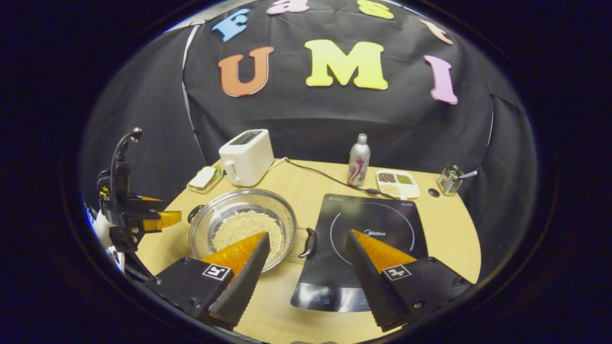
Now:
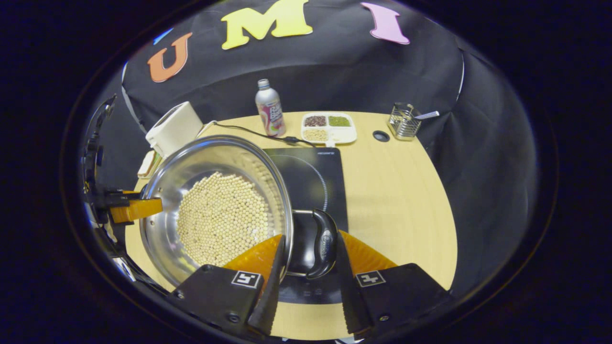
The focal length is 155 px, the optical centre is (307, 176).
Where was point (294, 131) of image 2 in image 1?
[370, 184]
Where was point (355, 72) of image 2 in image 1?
[414, 135]
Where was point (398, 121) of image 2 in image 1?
[445, 179]
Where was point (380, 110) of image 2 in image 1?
[429, 169]
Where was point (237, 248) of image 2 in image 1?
hidden
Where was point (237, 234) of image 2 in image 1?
hidden
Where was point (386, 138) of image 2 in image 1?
[437, 194]
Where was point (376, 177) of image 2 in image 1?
[434, 223]
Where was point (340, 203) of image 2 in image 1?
[422, 240]
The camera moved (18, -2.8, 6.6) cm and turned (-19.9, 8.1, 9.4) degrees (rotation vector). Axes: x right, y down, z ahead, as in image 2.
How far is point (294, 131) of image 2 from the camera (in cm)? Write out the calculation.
Match in image 1: (370, 184)
Lens distortion: too large to triangulate
Depth by eye ≈ 45.4 cm
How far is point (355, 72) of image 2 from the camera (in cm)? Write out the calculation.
Match in image 1: (414, 135)
Lens distortion: too large to triangulate
Depth by eye ≈ 44.1 cm
